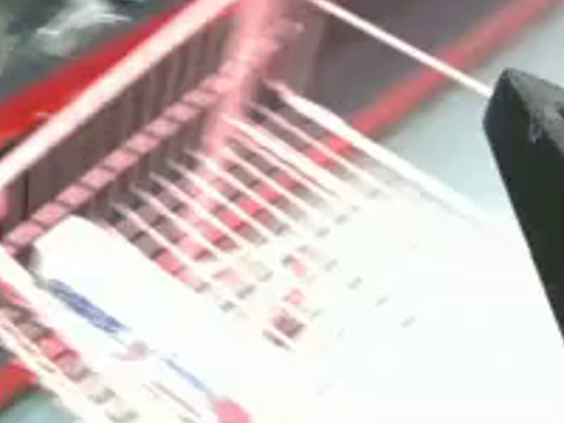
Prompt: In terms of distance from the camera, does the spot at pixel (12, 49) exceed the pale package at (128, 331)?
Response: yes

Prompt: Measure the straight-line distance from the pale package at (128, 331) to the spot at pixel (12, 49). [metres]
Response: 0.473 metres

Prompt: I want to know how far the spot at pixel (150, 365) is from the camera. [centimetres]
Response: 60.4 centimetres

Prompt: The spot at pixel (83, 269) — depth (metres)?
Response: 0.612 metres

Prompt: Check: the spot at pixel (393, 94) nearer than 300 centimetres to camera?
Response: yes

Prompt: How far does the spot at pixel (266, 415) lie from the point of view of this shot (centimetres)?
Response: 59.3 centimetres

